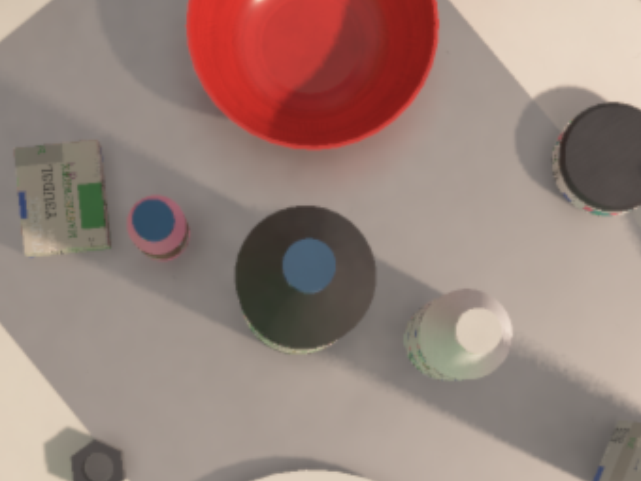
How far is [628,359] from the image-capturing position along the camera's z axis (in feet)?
3.71

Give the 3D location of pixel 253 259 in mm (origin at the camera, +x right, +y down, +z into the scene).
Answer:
(-41, 11, 874)

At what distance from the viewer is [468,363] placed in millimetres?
976

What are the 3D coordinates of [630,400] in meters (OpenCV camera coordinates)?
(0.241, 0.125, 1.127)

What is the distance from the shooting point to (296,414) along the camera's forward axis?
1.12m

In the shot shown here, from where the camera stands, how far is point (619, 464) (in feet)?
3.49

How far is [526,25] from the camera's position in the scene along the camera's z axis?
1.15 metres

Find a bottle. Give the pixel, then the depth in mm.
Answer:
(304, 278), 815 mm

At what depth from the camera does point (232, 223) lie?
1129 millimetres

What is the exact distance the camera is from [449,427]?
44.08 inches

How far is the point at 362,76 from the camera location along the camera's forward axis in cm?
113.8
